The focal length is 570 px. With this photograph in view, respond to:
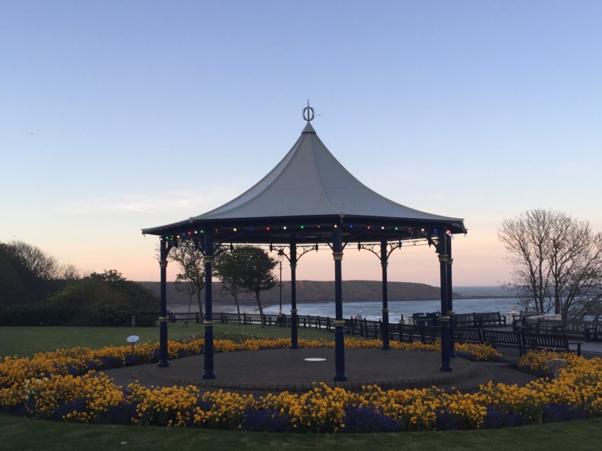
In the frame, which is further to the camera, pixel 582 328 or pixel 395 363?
pixel 582 328

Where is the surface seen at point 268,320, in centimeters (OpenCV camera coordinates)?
(-237, 707, 4200)

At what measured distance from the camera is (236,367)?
50.4ft

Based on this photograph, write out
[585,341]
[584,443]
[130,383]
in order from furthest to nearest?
[585,341]
[130,383]
[584,443]

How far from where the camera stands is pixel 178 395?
10869mm

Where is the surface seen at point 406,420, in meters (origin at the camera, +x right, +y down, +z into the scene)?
(1.87, 3.46, 9.86)

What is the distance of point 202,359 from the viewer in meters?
18.0

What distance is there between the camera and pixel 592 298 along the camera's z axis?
1592 inches

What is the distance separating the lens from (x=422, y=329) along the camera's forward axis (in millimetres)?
24055

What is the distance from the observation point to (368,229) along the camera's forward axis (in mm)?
17309

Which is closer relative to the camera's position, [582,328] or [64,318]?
[582,328]

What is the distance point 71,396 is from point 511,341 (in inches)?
607

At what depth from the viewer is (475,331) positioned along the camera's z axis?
2246cm

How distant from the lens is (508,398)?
414 inches

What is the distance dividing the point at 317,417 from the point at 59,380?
624 centimetres

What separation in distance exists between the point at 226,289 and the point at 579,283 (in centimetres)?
3194

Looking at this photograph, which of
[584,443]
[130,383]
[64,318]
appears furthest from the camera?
[64,318]

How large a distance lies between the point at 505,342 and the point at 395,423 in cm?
1278

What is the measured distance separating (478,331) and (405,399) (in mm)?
12667

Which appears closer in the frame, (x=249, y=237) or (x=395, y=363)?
(x=395, y=363)

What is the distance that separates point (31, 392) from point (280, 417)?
18.3 feet

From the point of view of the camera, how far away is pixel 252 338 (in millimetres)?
23149

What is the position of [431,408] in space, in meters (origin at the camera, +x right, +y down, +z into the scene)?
(2.37, 3.33, 10.13)
